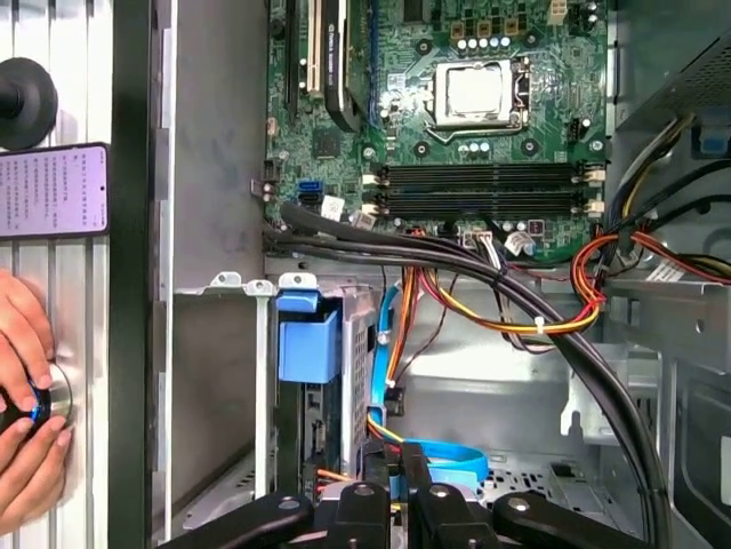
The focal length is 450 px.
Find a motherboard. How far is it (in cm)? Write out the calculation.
Position in the image: (448, 119)
Edges: (267, 125), (605, 130)
Size in pixels = √((605 - 267)² + (130 - 125)²) = 338 px
True size ≈ 24.1 cm
Depth = focal length · true size / size in pixels = 450 · 24.1 / 338 = 32.1 cm
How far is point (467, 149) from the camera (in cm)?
32.0
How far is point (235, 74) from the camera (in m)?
0.305
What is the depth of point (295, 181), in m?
0.343
